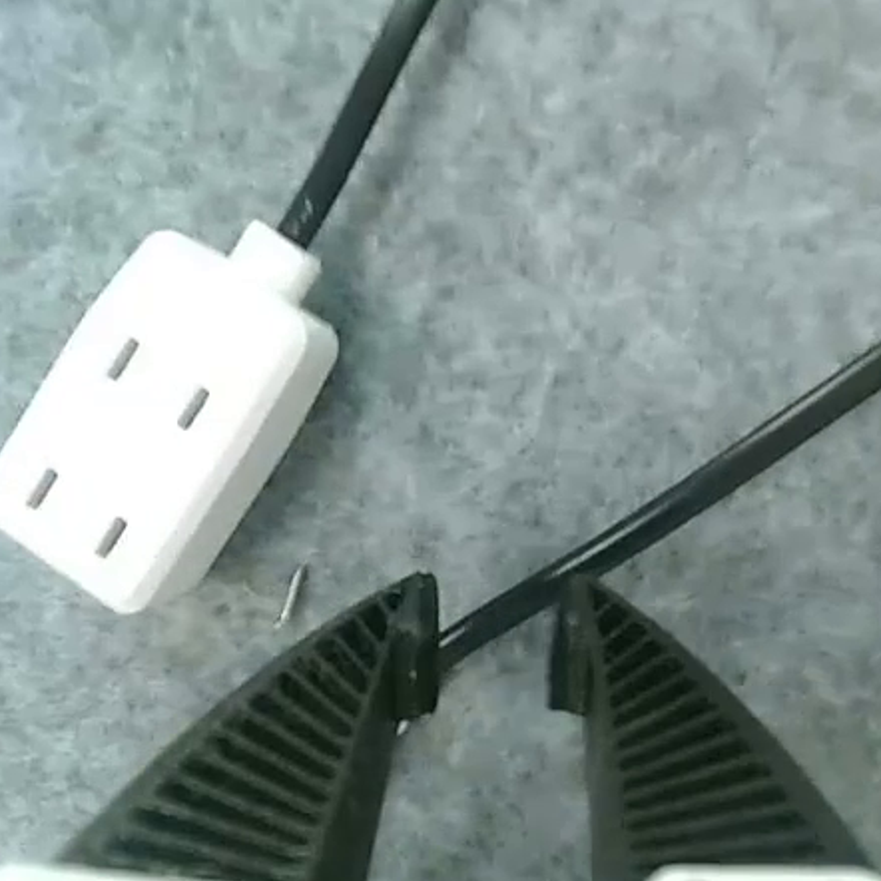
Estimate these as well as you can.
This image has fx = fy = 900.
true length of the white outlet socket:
6cm.
